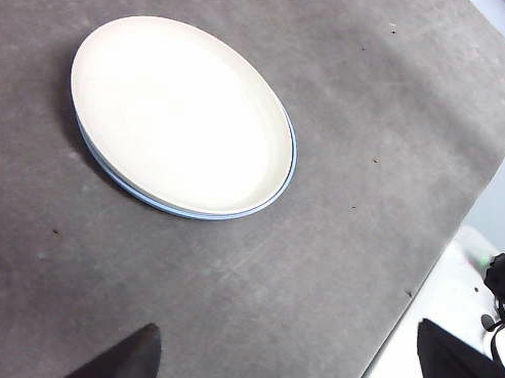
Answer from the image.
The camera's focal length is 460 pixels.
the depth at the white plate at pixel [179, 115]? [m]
0.441 m
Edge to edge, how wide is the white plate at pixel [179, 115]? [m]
0.212 m
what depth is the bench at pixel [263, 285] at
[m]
0.405 m
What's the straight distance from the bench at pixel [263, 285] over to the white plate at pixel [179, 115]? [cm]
18.0 cm
